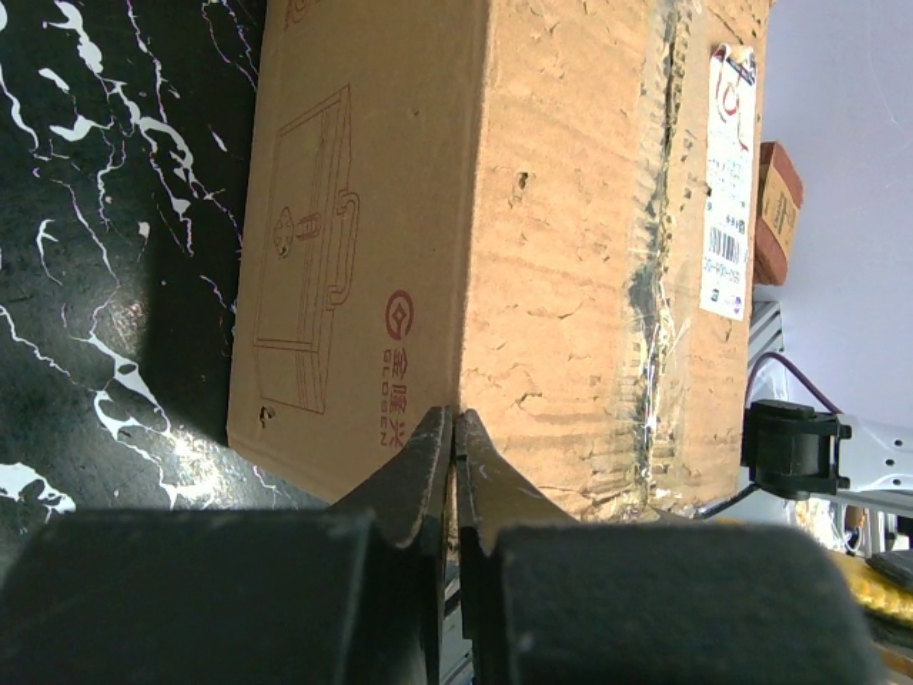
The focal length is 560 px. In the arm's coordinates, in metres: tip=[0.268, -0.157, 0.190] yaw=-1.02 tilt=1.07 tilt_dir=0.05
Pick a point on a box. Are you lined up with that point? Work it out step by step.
Box: pixel (477, 193)
Where the gripper would land if lowered straight down: (354, 405)
Gap right in the picture ≈ 0.003 m
Gap up in the picture ≈ 0.060 m
Picture right, in the arm's axes = (cos(yaw), sin(yaw)) = (cos(-1.02), sin(-1.02)) = (0.523, -0.852)
Picture up, in the arm's axes = (-sin(yaw), cos(yaw)) = (0.852, 0.523)
Move = gap right × picture right + gap up × picture up = 0.003 × (0.523, -0.852) + 0.060 × (0.852, 0.523) = (0.053, 0.029) m
New position = tip + move = (0.268, -0.157) + (0.053, 0.029) = (0.321, -0.128) m
Length of the move = √(0.053² + 0.029²) = 0.060 m
Lined up (within 0.02 m)? 0.060 ≥ 0.02, so no
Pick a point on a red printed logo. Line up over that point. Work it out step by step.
Red printed logo: pixel (401, 310)
Where the gripper would land if lowered straight down: (354, 405)
Gap right in the picture ≈ -0.001 m
Gap up in the picture ≈ 0.030 m
Picture right, in the arm's axes = (cos(yaw), sin(yaw)) = (cos(-1.02), sin(-1.02)) = (0.523, -0.852)
Picture up, in the arm's axes = (-sin(yaw), cos(yaw)) = (0.852, 0.523)
Move = gap right × picture right + gap up × picture up = -0.001 × (0.523, -0.852) + 0.030 × (0.852, 0.523) = (0.025, 0.017) m
New position = tip + move = (0.268, -0.157) + (0.025, 0.017) = (0.293, -0.140) m
Length of the move = √(0.025² + 0.017²) = 0.030 m
Lined up already (within 0.02 m)? 0.030 ≥ 0.02, so no
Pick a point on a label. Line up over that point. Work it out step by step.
Label: pixel (733, 70)
Where the gripper would land if lowered straight down: (354, 405)
Gap right in the picture ≈ 0.155 m
Gap up in the picture ≈ 0.145 m
Picture right, in the arm's axes = (cos(yaw), sin(yaw)) = (cos(-1.02), sin(-1.02)) = (0.523, -0.852)
Picture up, in the arm's axes = (-sin(yaw), cos(yaw)) = (0.852, 0.523)
Move = gap right × picture right + gap up × picture up = 0.155 × (0.523, -0.852) + 0.145 × (0.852, 0.523) = (0.205, -0.056) m
New position = tip + move = (0.268, -0.157) + (0.205, -0.056) = (0.473, -0.213) m
Length of the move = √(0.205² + (-0.056)²) = 0.213 m
Lined up already (within 0.02 m)? 0.213 ≥ 0.02, so no
